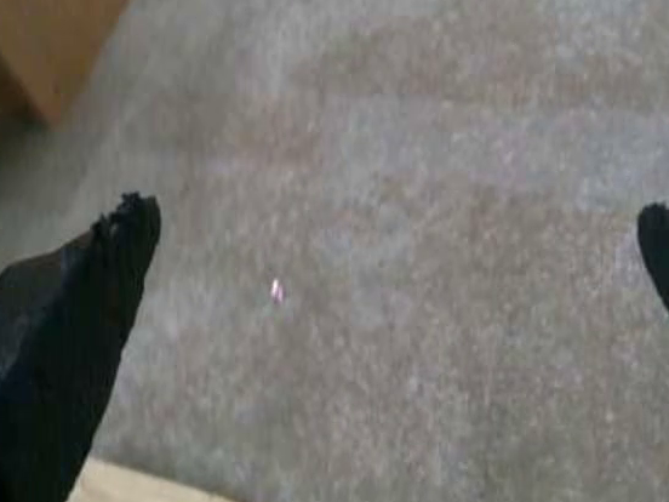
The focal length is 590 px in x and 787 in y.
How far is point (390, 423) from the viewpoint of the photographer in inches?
11.29

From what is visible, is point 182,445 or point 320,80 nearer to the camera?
point 182,445

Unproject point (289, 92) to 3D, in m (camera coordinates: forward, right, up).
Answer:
(0.426, -0.032, 0.086)

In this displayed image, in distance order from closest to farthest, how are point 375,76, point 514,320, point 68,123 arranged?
point 514,320 → point 375,76 → point 68,123

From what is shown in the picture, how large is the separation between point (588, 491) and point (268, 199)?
22.7 cm

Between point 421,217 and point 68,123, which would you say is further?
point 68,123

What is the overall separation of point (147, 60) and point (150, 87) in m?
0.034

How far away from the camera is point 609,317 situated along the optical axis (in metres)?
0.273

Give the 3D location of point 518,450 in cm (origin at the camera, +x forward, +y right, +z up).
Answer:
(26.1, 8.2, -6.6)

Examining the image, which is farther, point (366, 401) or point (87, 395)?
point (366, 401)

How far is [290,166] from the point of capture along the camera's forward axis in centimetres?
39.1

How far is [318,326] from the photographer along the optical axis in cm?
32.6

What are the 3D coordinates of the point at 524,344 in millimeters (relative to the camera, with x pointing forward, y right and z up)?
(282, 91, -34)

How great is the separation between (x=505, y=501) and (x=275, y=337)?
0.459ft

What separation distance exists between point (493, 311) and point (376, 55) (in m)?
0.180

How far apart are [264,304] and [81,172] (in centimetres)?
21.0

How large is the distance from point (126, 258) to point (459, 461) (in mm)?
196

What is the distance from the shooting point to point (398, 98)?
0.385 metres

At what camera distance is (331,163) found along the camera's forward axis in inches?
14.95

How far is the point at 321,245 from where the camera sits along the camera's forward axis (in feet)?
1.156

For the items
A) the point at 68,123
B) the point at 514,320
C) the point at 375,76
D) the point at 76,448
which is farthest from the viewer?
the point at 68,123

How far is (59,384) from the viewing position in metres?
0.089

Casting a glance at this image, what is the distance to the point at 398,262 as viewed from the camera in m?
0.327
